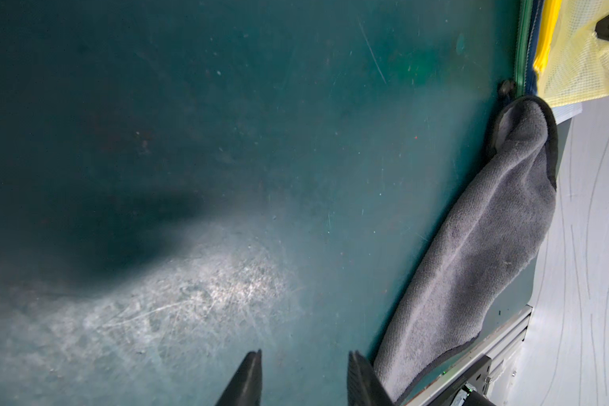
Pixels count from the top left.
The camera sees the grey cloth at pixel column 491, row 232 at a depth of 27.2 centimetres.
